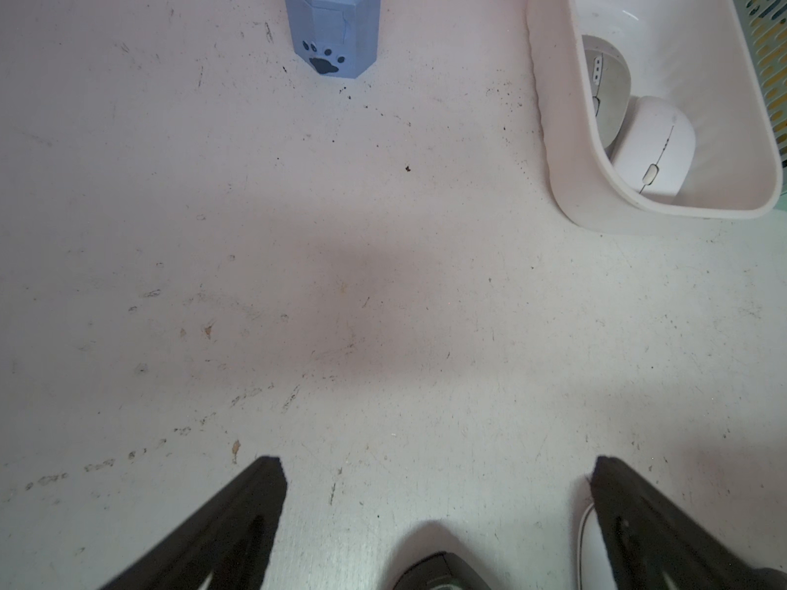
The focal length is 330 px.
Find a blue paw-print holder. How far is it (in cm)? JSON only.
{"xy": [332, 45], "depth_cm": 21.7}
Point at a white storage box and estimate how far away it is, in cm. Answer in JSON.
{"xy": [575, 168], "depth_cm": 22.5}
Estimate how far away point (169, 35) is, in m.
0.218
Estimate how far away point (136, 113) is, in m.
0.202
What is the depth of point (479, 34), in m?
0.282
